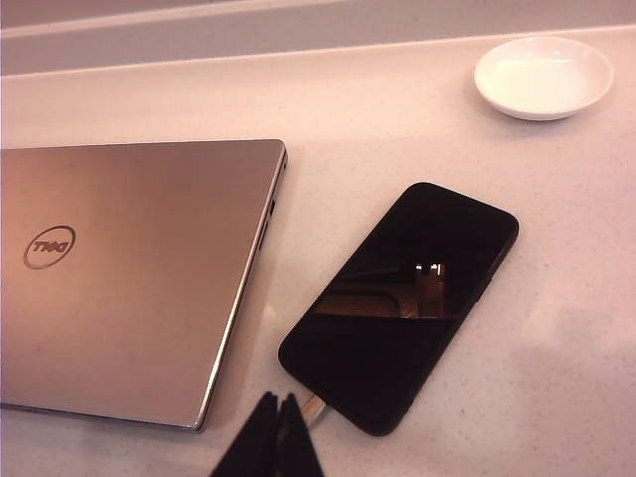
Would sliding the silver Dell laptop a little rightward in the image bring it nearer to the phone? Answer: yes
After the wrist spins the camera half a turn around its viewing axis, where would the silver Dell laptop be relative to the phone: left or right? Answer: right
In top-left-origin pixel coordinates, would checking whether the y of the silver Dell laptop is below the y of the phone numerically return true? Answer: yes
